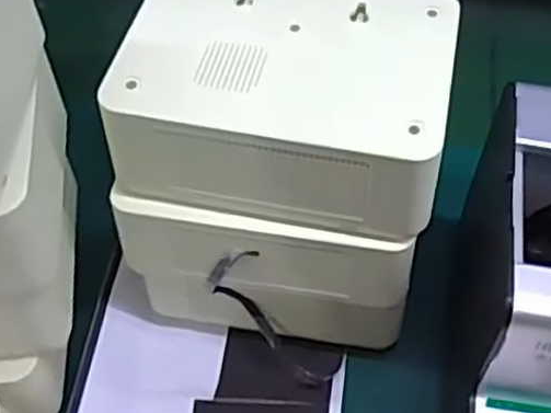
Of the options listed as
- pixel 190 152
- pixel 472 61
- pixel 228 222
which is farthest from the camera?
pixel 472 61

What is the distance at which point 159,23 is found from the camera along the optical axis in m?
0.328

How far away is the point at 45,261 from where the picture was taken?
1.014ft

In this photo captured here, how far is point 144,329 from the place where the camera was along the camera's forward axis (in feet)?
1.363

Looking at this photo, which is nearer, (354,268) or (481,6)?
(354,268)

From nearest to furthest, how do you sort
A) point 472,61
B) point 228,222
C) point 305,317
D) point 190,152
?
point 190,152 < point 228,222 < point 305,317 < point 472,61

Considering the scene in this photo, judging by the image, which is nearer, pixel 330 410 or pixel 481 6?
pixel 330 410

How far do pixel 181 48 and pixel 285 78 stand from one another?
0.152ft

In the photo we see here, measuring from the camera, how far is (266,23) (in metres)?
0.329

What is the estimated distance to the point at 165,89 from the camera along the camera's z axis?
307 millimetres

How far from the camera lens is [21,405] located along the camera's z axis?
0.379 metres

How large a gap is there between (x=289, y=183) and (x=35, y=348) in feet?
0.466

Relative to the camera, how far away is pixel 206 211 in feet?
1.110

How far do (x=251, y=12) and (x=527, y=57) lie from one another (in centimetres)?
32.2

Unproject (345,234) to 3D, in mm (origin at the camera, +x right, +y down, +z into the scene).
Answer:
(31, 12, 331)

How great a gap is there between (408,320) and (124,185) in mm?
178

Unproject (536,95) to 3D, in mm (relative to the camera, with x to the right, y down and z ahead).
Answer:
(116, -49, 331)

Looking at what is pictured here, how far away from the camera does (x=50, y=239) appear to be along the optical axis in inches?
12.15

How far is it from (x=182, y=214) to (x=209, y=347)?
4.23 inches

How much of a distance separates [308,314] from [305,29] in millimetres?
144

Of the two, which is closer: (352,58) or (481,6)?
(352,58)

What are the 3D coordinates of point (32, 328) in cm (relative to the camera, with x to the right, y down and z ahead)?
(-10.7, 5.3, 34.3)

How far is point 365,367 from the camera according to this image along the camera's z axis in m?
0.418
